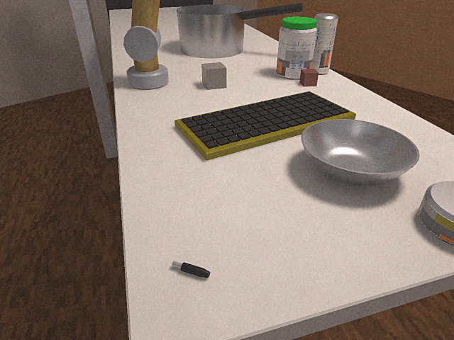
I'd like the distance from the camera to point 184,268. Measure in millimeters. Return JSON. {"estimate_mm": 317}
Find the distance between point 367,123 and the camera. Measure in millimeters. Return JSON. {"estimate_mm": 498}
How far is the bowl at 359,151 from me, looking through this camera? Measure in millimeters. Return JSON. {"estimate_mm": 498}
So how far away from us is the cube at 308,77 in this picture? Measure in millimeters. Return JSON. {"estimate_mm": 743}
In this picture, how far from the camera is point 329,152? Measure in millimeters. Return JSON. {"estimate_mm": 498}
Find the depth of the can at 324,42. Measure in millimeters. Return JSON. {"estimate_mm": 777}
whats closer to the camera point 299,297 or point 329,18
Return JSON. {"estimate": "point 299,297"}
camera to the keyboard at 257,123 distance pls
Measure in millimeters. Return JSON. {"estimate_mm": 557}
